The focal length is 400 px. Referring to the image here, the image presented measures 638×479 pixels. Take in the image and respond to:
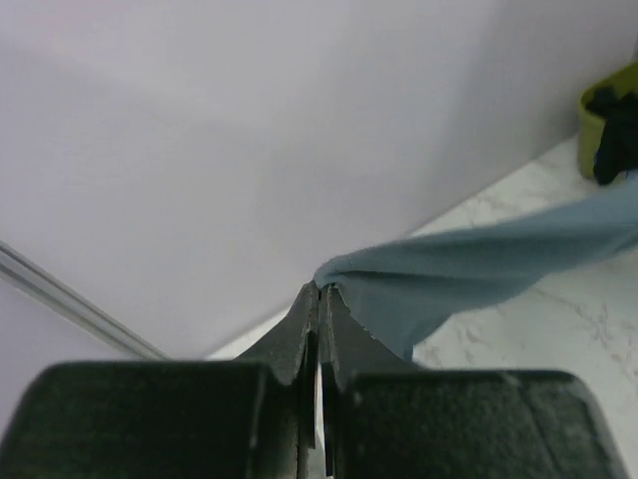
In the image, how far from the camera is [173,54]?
504 millimetres

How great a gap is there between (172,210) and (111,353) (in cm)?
29.0

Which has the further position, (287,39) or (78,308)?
(78,308)

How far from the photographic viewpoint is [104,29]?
462 millimetres

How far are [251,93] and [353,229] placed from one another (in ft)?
1.160

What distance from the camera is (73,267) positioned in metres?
0.627

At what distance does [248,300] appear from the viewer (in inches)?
32.47

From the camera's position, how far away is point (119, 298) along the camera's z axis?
69.9 centimetres

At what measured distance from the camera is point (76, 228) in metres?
0.590

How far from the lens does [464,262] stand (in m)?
0.198

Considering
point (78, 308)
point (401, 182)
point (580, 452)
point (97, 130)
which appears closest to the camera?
point (580, 452)

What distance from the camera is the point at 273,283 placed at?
2.705 feet

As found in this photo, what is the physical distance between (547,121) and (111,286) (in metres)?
0.933

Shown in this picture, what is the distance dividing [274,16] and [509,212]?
23.97 inches

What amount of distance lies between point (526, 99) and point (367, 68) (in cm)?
38.0

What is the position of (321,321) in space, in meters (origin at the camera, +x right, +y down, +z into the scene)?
(0.001, 0.022, 0.107)

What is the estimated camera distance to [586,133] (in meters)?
0.754

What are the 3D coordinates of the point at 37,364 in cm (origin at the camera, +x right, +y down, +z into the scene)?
(-38.0, 16.9, 53.2)

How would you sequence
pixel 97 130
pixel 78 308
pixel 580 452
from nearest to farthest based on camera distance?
pixel 580 452, pixel 97 130, pixel 78 308

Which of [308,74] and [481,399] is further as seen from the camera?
[308,74]

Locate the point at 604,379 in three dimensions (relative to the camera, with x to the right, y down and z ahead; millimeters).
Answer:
(431, 212, 583)

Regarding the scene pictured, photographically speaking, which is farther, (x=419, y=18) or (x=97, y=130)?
(x=419, y=18)

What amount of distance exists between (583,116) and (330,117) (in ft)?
1.614
